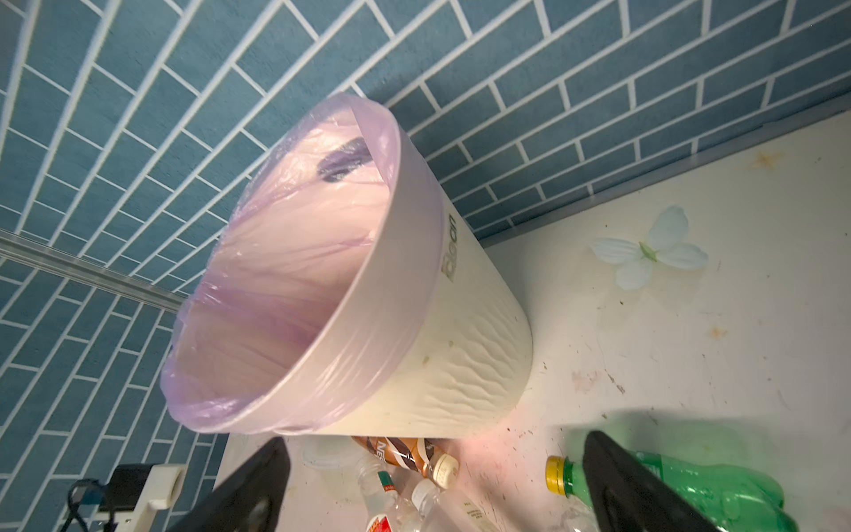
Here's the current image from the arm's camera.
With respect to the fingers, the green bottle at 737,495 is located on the right.
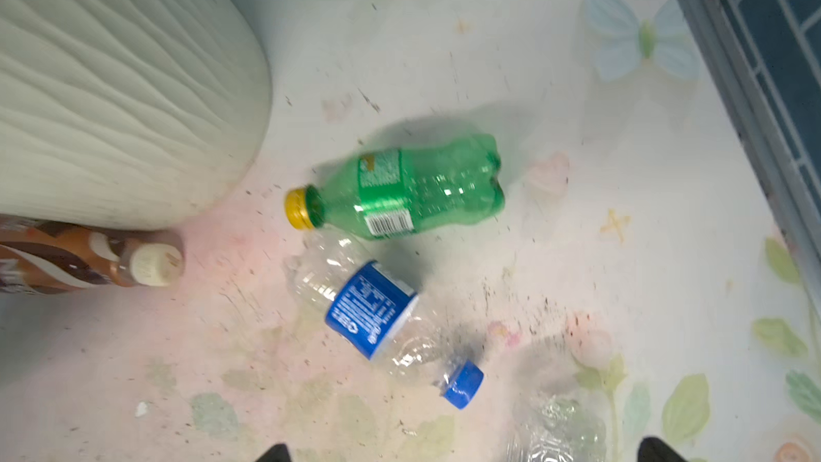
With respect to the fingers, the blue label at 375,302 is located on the left.
